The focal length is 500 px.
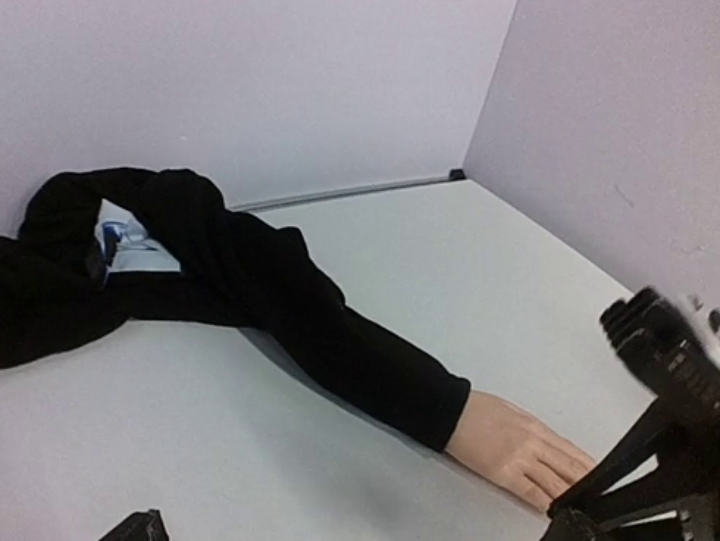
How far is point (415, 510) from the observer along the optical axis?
0.328 m

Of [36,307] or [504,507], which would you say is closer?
[504,507]

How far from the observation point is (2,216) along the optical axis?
1.477 ft

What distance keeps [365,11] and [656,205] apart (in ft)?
1.644

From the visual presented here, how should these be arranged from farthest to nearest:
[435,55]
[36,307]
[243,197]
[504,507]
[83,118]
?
[435,55] > [243,197] > [83,118] > [36,307] > [504,507]

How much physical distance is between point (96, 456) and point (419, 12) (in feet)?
2.189

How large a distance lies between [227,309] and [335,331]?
108 mm

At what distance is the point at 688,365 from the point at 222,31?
0.538 m

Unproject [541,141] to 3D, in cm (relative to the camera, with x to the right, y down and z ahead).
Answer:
(30.6, -21.9, 79.0)

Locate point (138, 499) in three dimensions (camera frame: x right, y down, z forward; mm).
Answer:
(-148, 151, 287)

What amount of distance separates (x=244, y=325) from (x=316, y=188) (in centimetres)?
34.2

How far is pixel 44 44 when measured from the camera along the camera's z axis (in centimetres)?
38.8

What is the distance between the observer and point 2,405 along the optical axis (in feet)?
1.013

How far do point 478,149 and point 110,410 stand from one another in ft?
2.525

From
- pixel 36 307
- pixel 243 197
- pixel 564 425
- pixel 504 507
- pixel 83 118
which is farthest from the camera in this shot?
pixel 243 197

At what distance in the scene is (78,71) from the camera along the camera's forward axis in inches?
16.79

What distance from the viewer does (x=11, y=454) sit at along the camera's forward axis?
0.915 ft

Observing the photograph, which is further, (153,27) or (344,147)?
(344,147)

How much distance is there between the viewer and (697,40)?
544 millimetres

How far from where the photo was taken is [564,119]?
0.747m

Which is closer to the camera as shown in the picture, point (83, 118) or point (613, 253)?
point (83, 118)

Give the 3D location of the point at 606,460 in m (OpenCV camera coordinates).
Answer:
(0.116, 0.089, 0.204)

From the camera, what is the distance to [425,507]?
330mm
